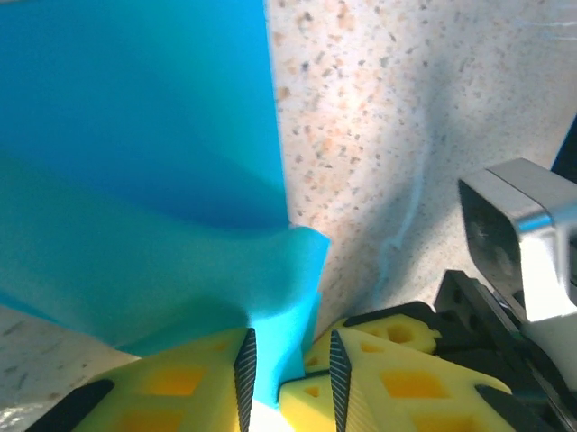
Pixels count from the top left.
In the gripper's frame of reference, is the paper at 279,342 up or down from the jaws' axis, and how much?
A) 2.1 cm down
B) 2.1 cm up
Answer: A
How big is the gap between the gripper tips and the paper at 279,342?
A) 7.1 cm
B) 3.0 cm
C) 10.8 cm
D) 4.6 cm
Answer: B
